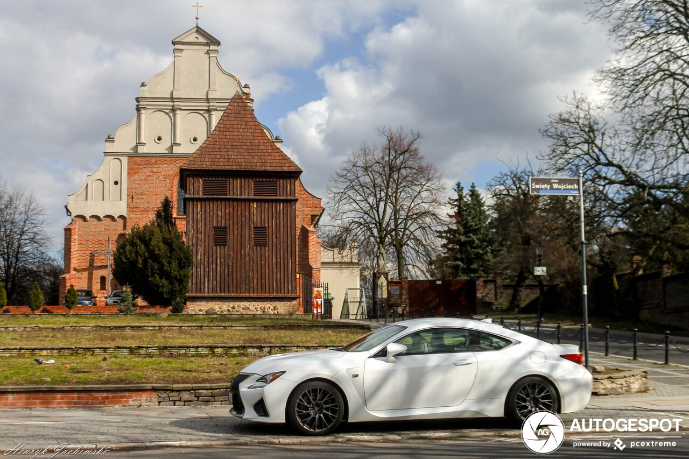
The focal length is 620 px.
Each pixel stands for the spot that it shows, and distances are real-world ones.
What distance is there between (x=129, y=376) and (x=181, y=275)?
18706mm

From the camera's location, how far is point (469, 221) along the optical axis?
5566cm

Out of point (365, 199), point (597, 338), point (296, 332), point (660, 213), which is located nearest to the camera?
point (296, 332)

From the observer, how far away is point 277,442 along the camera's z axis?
7164 mm

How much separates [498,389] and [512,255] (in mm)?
36347

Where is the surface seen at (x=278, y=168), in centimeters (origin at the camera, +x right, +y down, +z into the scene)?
(-342, -316, 3197)

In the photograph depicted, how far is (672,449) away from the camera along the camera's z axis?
22.5 ft

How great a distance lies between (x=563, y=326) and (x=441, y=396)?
24826 millimetres

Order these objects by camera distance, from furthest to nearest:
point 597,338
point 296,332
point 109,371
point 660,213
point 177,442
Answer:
point 660,213 > point 597,338 > point 296,332 > point 109,371 > point 177,442

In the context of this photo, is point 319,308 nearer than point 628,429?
No

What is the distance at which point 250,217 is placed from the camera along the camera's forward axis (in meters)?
31.3

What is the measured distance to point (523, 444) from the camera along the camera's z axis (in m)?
7.15

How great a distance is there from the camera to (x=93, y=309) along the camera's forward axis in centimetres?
3144

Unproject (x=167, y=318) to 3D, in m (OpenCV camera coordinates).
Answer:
(-7.34, 3.68, 25.73)

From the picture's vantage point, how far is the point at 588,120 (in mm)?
30797

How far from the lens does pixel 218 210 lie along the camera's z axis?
31.2 m

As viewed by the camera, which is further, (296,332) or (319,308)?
(319,308)

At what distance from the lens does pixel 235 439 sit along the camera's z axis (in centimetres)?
733

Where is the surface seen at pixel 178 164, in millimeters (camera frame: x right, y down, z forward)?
(-12488, -4858, 46750)

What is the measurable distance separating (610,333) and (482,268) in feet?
99.3

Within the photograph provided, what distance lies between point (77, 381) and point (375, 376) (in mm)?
6067

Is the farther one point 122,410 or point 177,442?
point 122,410

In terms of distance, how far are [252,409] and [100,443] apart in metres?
1.73
